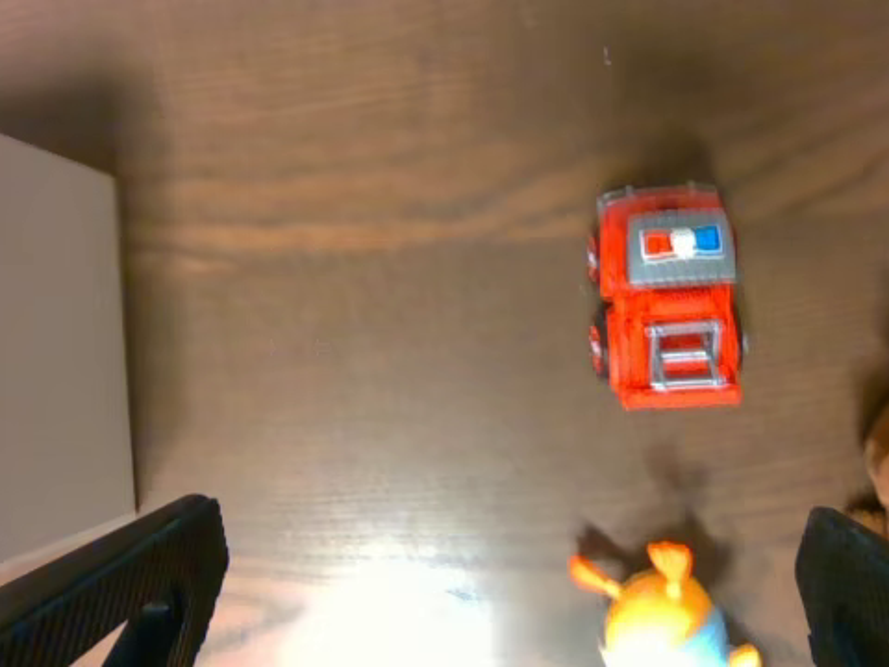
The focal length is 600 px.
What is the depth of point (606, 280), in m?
0.26
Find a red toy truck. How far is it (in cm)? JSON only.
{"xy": [665, 336], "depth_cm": 24.7}
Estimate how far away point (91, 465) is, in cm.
28.6
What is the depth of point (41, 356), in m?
0.26
